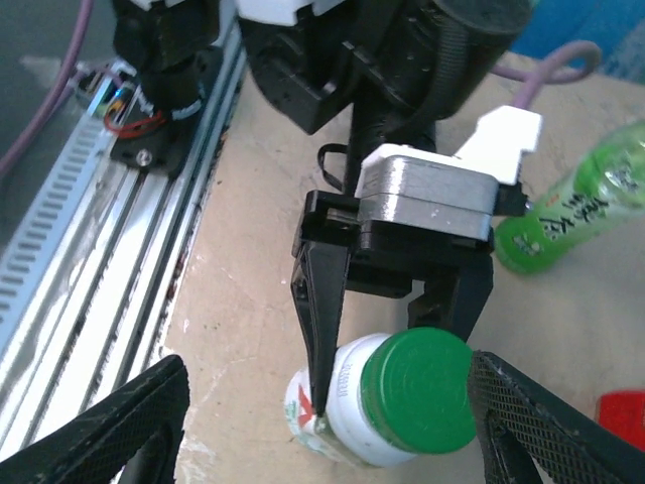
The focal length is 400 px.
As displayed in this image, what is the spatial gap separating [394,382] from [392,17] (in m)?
0.168

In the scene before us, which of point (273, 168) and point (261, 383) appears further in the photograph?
point (273, 168)

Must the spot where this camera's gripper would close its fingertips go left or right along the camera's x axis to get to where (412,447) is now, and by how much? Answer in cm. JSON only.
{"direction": "right", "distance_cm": 2.6}

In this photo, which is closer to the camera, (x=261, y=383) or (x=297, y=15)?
(x=297, y=15)

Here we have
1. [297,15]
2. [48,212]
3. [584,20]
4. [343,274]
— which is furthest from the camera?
[584,20]

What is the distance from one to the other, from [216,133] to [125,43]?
0.127 meters

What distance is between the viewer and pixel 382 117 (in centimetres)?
22.4

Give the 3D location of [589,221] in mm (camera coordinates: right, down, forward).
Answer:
(224, -16, 329)

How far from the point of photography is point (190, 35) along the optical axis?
330 millimetres

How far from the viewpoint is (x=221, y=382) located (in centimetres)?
32.7

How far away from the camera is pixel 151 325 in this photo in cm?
34.1

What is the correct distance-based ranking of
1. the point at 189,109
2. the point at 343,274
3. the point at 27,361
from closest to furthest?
the point at 343,274 → the point at 27,361 → the point at 189,109

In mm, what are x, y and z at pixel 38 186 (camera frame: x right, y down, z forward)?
(-274, -52, 377)

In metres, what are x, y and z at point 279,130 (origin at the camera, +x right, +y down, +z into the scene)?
(-0.050, -0.126, 0.457)

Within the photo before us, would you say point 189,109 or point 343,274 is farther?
point 189,109

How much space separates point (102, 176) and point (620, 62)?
81.6 cm

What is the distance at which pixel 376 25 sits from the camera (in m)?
0.199

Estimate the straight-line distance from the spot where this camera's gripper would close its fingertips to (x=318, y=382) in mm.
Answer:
88

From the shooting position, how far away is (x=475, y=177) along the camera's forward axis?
134 mm

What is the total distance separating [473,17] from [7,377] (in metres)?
0.394

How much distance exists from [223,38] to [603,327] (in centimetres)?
56.1

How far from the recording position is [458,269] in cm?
19.3

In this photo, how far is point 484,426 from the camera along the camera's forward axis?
86 mm

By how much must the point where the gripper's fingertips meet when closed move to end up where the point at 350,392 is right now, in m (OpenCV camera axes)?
(0.009, 0.025, 0.054)

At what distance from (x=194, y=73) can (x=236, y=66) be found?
130mm

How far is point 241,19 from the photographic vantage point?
238 millimetres

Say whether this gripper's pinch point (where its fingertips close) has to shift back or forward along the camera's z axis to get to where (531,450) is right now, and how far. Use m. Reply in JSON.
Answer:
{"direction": "back", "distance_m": 0.028}
